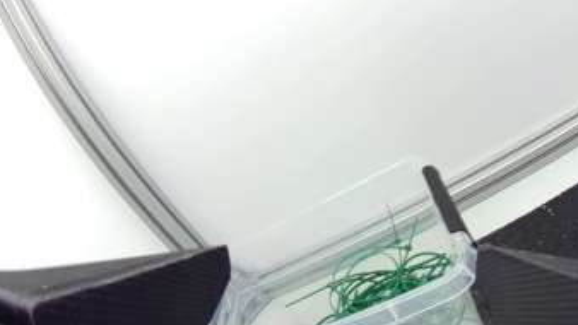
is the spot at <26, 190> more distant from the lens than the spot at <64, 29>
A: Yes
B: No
B
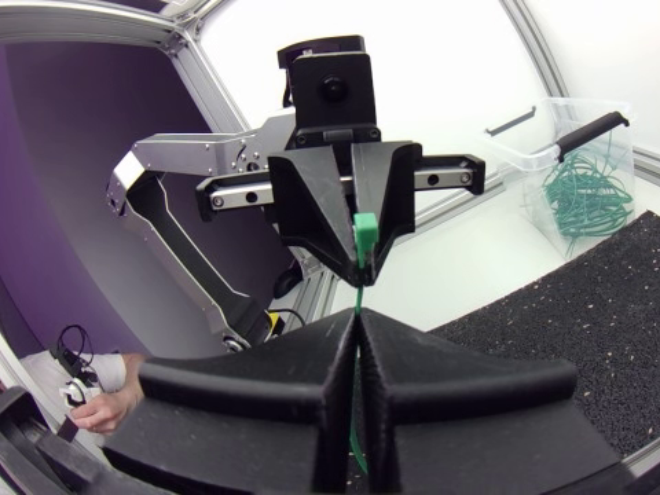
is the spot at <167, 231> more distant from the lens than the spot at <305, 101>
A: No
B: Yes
B
